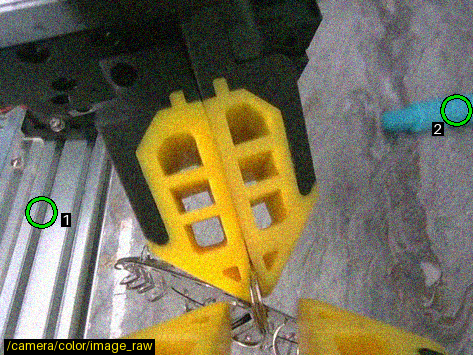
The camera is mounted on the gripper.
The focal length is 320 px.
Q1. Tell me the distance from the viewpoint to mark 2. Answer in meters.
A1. 0.341

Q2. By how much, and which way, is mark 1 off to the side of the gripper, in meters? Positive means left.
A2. +0.199

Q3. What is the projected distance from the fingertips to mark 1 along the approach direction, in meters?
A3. 0.181

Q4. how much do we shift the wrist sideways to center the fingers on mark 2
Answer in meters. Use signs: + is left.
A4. -0.211

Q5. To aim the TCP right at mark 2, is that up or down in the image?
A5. up

